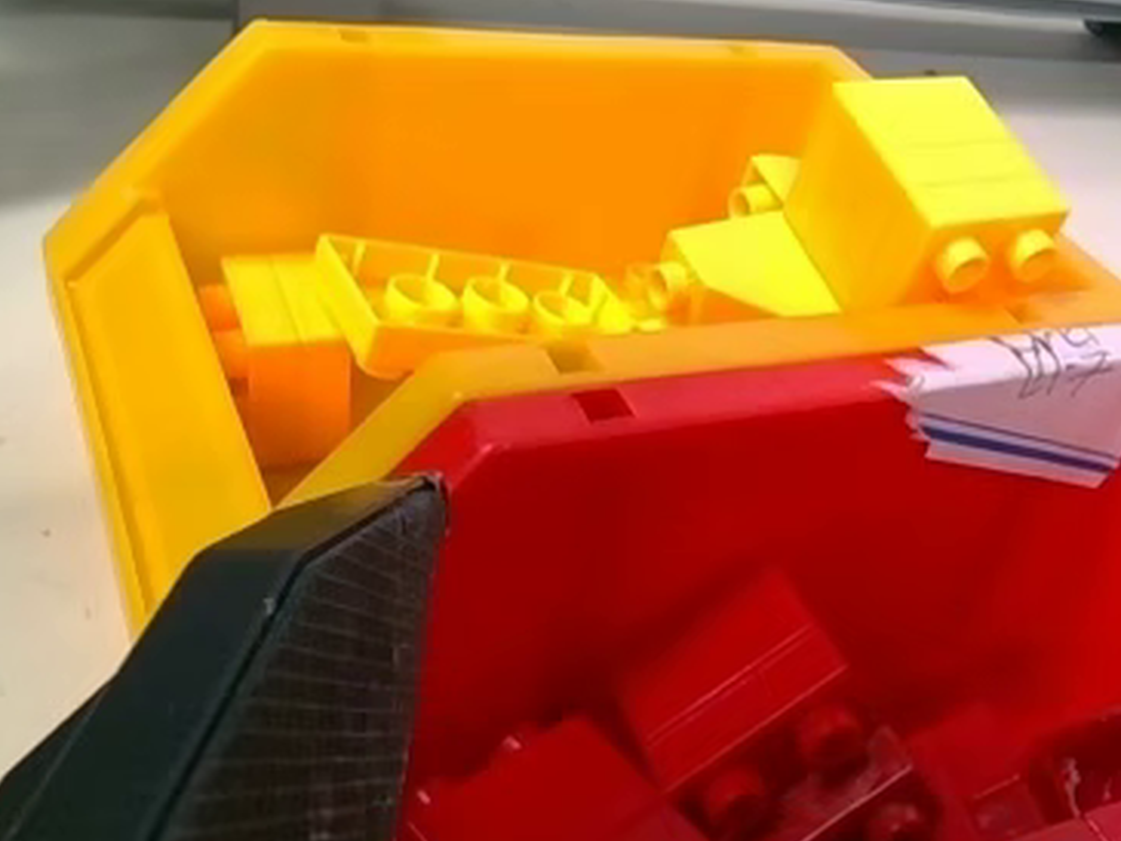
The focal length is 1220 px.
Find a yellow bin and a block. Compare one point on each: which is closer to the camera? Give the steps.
Yellow bin: pixel (373, 228), depth ≈ 24.5 cm
Block: pixel (919, 204), depth ≈ 20.9 cm
Compare the depths: 20.9 < 24.5
Answer: block
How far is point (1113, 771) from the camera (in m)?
0.202
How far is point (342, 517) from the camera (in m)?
0.085
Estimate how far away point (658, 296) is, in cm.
23.4
